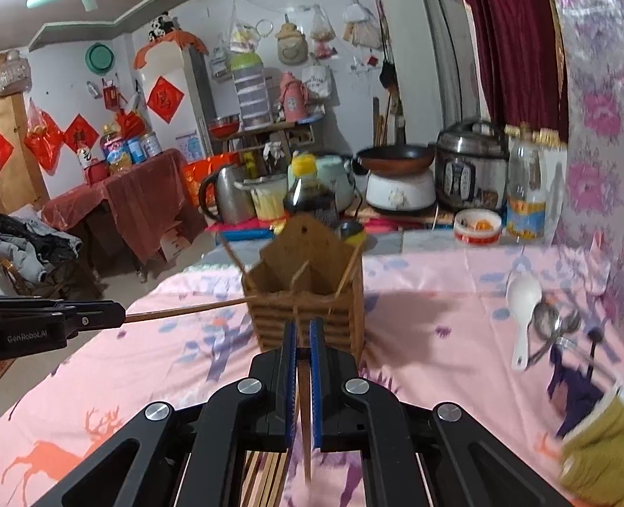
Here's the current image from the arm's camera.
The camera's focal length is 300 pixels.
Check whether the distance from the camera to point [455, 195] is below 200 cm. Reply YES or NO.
YES
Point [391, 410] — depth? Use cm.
7 cm
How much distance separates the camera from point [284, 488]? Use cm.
22 cm
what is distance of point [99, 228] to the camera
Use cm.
198 cm
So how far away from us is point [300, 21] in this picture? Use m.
1.84 m
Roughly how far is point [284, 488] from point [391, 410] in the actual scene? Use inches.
10 in
